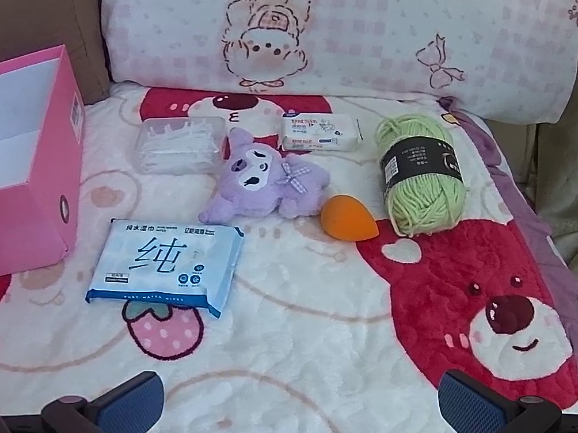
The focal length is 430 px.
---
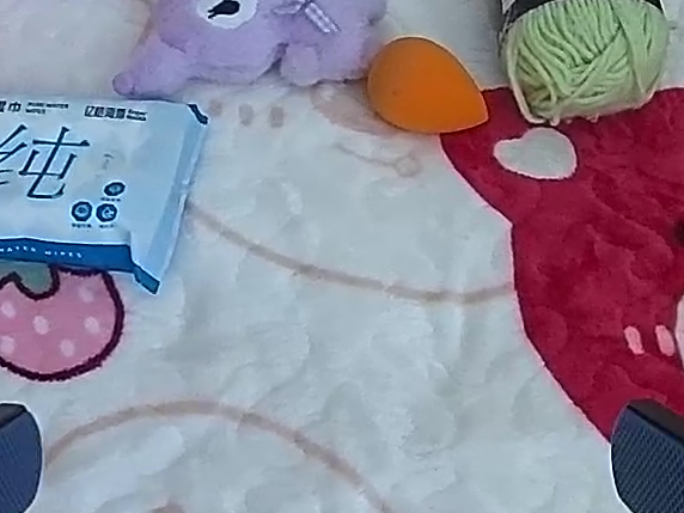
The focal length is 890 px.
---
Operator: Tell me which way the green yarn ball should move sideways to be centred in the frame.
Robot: left
